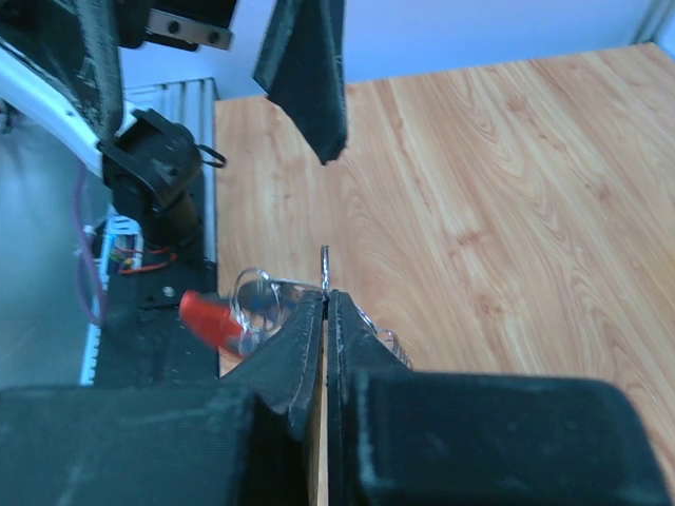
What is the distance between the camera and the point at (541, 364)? About 16.7 inches
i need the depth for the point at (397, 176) About 22.5 inches
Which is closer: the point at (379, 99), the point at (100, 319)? The point at (100, 319)
